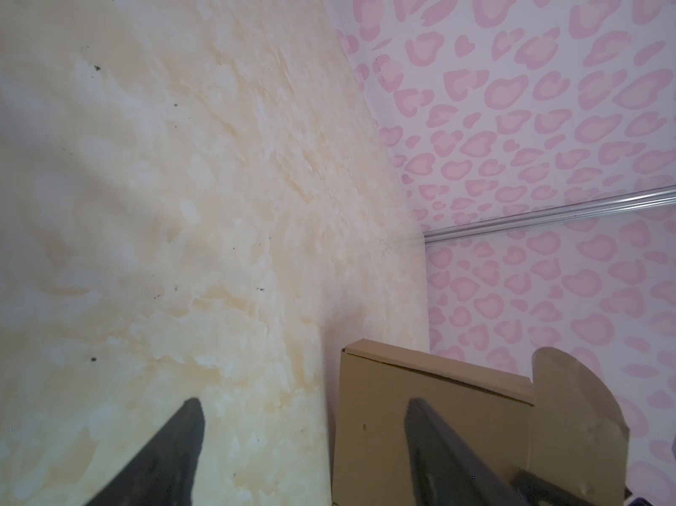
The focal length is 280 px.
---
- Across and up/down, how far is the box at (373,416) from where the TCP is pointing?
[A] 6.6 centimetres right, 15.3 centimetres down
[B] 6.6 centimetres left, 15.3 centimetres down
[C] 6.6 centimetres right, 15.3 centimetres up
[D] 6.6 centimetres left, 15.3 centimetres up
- A
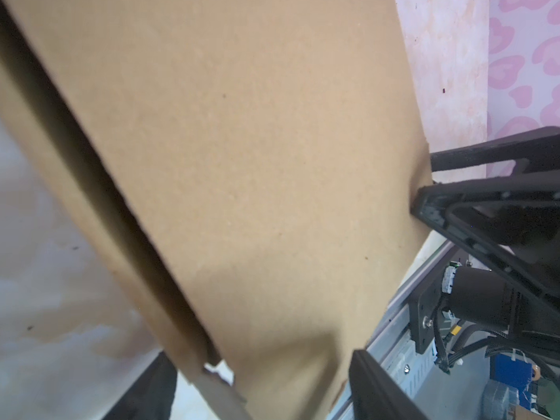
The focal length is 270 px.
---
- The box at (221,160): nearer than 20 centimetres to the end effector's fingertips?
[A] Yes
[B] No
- A
